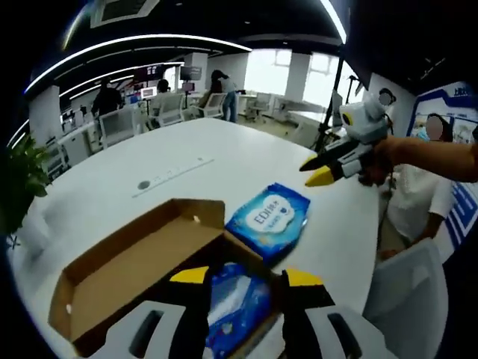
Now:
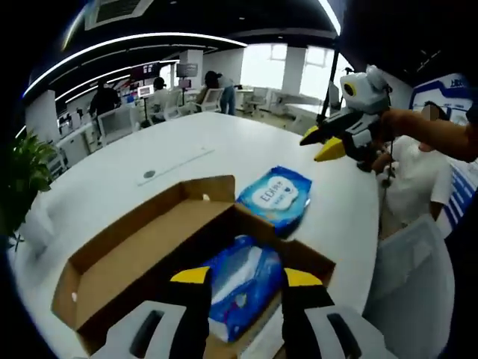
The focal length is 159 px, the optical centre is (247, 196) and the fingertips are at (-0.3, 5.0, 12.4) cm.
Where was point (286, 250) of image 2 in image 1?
[276, 279]
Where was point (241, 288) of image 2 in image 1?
[227, 318]
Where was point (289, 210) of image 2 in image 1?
[284, 233]
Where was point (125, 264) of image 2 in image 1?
[117, 283]
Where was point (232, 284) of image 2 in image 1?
[218, 313]
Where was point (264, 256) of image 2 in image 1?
[252, 287]
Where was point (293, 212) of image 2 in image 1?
[287, 236]
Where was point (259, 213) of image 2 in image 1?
[252, 237]
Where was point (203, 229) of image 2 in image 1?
[190, 258]
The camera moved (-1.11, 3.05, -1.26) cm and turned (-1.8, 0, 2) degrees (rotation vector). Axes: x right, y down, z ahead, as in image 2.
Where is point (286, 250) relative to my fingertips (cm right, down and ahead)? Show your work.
Match in image 1: (276, 279)
Lens distortion: too large to triangulate
Depth by eye: about 19.1 cm
Right of the camera: about 5.0 cm
Down from the camera: about 6.9 cm
Offset = (right, down, depth) - fingertips = (5.0, 6.9, 19.1) - (-0.3, 5.0, 12.4) = (5.3, 1.9, 6.7) cm
Between the fingers? no
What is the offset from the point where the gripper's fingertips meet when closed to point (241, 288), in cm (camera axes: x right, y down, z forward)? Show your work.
Match in image 1: (227, 318)
Lens distortion: too large to triangulate
Depth by eye: about 16.2 cm
Right of the camera: about -0.7 cm
Down from the camera: about 10.6 cm
Offset = (right, down, depth) - fingertips = (-0.7, 10.6, 16.2) - (-0.3, 5.0, 12.4) = (-0.4, 5.6, 3.8) cm
Between the fingers? no
